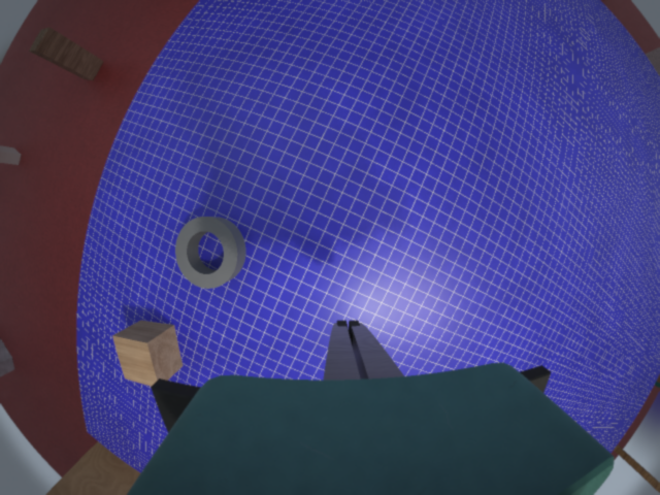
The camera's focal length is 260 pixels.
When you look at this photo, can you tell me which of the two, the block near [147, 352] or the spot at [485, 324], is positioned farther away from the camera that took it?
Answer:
the spot at [485, 324]
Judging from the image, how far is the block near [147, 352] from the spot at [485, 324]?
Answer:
28.6 cm
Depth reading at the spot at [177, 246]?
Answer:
18.0 cm
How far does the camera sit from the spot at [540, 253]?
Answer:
19.5 cm
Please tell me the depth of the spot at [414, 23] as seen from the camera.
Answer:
17.7 cm
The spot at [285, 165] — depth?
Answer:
19.2 cm
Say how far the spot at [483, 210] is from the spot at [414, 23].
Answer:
18.8 cm
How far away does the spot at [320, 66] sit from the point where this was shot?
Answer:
18.3 cm
